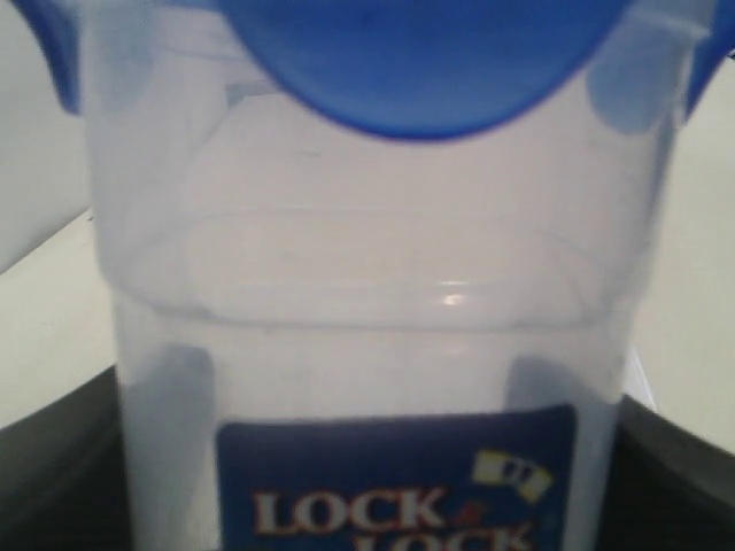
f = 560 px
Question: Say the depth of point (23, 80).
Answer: Roughly 0.530 metres

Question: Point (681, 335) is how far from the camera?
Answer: Roughly 0.284 metres

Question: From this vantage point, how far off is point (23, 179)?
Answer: Roughly 0.523 metres

